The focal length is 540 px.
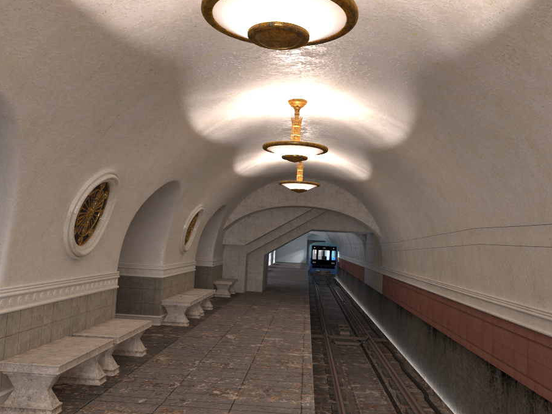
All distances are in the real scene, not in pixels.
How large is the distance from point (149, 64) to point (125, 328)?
389 centimetres

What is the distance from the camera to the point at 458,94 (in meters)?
5.61

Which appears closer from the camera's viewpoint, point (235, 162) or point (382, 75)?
point (382, 75)

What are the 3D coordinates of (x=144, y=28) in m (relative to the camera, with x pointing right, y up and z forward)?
(-1.18, 1.60, 4.83)

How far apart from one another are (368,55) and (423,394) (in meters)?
7.46

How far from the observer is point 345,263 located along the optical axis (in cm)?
3580

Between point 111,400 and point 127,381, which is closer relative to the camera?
point 111,400

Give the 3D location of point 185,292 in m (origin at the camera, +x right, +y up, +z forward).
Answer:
(-2.19, -2.07, 13.10)

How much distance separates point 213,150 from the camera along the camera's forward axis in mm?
10129

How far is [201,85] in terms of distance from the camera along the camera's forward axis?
6.77 m

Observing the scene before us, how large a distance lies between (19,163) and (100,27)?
1.55 m

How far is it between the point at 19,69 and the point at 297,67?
349cm

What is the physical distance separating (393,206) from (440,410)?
16.7 feet

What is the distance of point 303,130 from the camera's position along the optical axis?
10.4m

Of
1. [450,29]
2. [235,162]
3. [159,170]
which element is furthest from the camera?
[235,162]

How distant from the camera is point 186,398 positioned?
20.3 feet

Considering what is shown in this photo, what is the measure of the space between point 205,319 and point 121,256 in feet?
8.06

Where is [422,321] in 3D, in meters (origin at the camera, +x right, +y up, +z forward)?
(3.35, -2.60, 12.35)

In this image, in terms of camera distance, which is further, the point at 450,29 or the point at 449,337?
the point at 449,337

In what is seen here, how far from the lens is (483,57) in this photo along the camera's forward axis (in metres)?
4.62

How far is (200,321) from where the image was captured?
12.0 meters

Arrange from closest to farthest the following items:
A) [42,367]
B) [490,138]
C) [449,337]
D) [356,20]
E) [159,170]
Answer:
1. [356,20]
2. [42,367]
3. [490,138]
4. [159,170]
5. [449,337]

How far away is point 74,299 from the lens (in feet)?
23.0
